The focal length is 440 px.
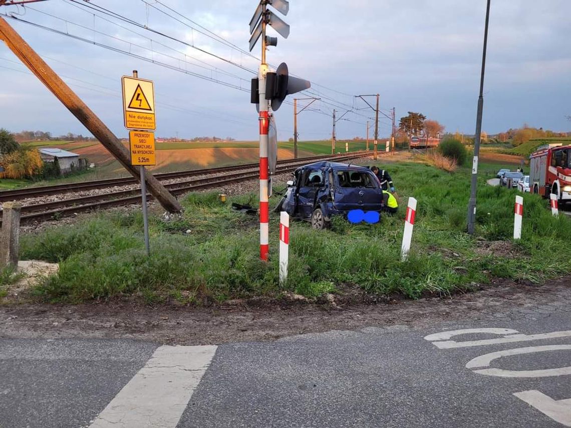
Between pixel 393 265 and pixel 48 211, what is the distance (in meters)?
10.1

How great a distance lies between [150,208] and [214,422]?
11.4 m

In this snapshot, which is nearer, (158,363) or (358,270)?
(158,363)

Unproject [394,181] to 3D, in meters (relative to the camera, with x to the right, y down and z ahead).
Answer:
(5.63, -1.66, 22.72)

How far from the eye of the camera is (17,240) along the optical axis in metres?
6.45

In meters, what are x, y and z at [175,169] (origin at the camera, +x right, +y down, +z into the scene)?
(-10.72, -4.35, 42.88)

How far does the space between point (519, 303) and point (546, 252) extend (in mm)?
3097

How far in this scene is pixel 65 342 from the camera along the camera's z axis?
422cm

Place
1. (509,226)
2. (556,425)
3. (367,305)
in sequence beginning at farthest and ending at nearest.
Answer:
(509,226), (367,305), (556,425)

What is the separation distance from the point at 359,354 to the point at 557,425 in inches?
62.2

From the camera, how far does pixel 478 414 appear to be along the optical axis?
299 centimetres

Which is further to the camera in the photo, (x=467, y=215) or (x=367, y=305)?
(x=467, y=215)

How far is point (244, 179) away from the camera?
22719mm

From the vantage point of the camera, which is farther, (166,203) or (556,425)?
(166,203)

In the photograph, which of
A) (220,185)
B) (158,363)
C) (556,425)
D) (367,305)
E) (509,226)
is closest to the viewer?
(556,425)

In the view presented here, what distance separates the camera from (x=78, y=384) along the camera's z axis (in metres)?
3.37

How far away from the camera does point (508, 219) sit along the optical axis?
35.4 feet

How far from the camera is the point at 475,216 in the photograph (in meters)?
11.0

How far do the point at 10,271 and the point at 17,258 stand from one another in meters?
0.39

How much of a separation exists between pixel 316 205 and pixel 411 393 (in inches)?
286

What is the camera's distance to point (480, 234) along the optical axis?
33.5 ft

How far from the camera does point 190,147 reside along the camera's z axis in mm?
71125

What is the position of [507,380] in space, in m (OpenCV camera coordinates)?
(1.76, 1.32, 3.48)
